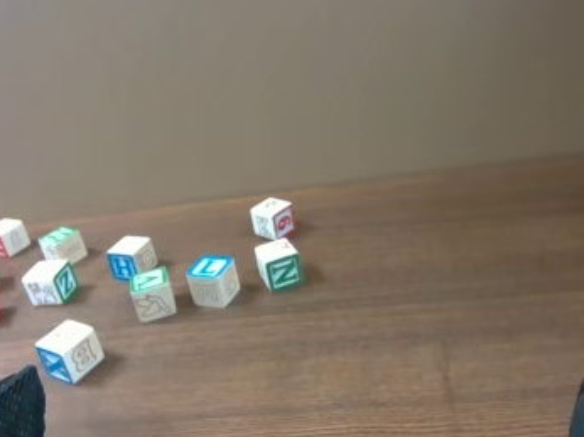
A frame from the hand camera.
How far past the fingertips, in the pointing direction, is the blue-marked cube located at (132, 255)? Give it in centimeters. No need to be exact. 35 centimeters
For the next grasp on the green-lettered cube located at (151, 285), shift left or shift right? left
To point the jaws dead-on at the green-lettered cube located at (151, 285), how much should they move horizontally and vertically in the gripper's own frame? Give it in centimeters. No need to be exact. left by 13 centimeters; down by 17 centimeters
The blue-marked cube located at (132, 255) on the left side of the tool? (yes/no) yes
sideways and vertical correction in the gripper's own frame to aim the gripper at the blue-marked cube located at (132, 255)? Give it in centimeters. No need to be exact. left by 16 centimeters; down by 18 centimeters
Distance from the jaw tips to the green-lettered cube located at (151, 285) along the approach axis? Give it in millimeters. 298 millimeters
